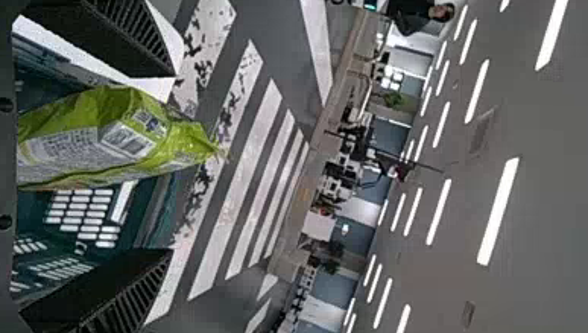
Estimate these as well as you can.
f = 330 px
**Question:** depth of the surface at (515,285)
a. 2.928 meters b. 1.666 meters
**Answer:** a. 2.928 meters

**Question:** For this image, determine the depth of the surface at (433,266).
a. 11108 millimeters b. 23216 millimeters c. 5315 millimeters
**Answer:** c. 5315 millimeters

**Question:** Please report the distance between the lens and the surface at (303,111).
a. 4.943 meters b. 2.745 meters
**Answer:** a. 4.943 meters

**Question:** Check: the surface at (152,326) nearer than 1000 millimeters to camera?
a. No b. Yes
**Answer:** a. No

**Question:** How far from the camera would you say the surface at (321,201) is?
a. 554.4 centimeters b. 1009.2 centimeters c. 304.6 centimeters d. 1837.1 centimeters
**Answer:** b. 1009.2 centimeters

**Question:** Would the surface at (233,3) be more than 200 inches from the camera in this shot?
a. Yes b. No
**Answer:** b. No

